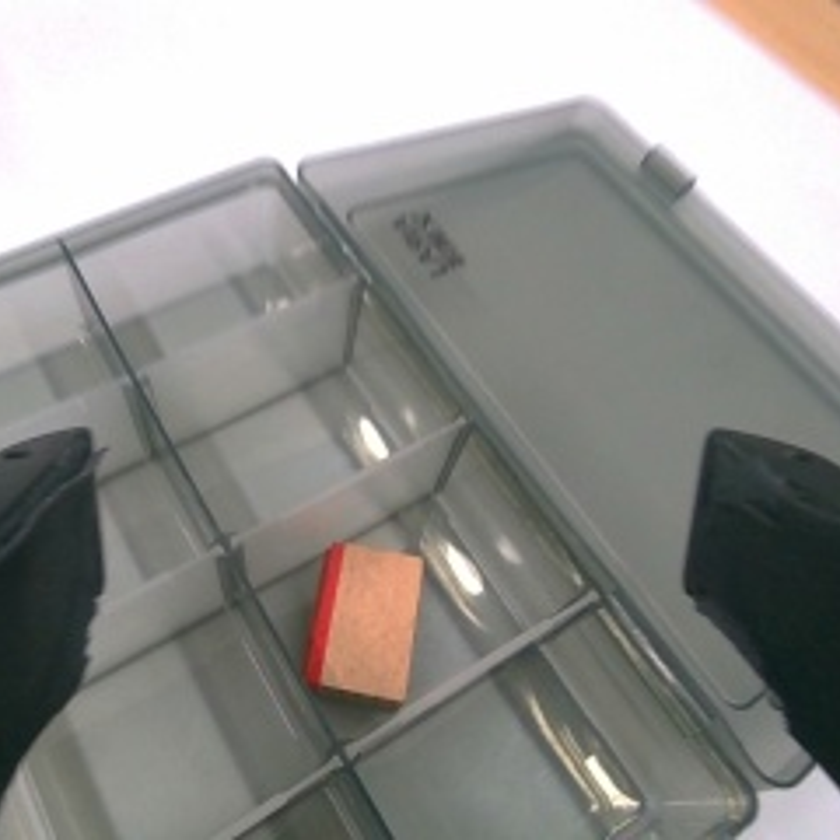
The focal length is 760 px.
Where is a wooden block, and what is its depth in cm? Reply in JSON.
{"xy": [362, 631], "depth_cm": 17.9}
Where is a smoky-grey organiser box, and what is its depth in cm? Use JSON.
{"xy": [414, 351], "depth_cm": 19.1}
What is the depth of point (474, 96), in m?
0.299
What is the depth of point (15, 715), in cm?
7.2
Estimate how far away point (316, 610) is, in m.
0.185
